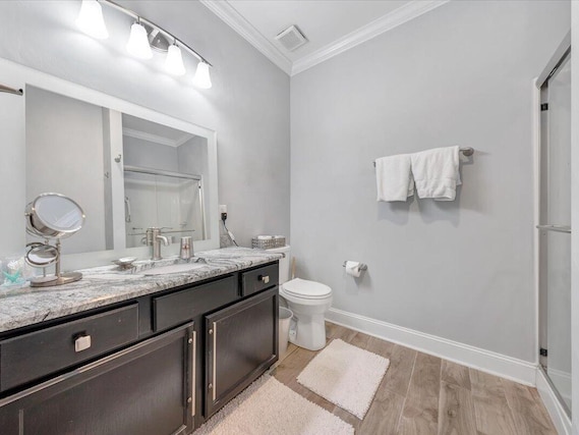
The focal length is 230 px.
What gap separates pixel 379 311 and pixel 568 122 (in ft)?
5.42

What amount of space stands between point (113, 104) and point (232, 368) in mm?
1575

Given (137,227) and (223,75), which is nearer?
(137,227)

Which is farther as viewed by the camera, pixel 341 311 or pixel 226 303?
pixel 341 311

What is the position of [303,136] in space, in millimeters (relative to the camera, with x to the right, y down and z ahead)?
(140, -875, 2531)

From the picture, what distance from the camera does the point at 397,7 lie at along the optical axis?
191 cm

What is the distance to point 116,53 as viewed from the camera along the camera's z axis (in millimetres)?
1258

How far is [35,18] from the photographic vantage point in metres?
0.99

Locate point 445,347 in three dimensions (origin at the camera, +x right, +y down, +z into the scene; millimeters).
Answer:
(1148, 970, 1813)

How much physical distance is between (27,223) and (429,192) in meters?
2.25

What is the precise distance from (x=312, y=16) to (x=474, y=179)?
179 cm

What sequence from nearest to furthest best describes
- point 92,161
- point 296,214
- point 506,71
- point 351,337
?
point 92,161 → point 506,71 → point 351,337 → point 296,214

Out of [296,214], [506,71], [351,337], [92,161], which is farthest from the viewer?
[296,214]

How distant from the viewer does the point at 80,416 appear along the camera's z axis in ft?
2.33

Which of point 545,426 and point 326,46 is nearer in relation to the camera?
point 545,426

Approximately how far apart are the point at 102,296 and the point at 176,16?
5.93 ft

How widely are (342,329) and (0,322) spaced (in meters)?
2.19

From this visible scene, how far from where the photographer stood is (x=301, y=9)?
6.15 ft

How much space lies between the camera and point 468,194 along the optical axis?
1.74 m

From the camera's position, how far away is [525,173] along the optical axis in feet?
5.17

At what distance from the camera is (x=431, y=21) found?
1857 millimetres

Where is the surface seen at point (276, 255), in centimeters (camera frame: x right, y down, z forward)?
(-10, 25, 155)

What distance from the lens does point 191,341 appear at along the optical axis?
3.35 ft
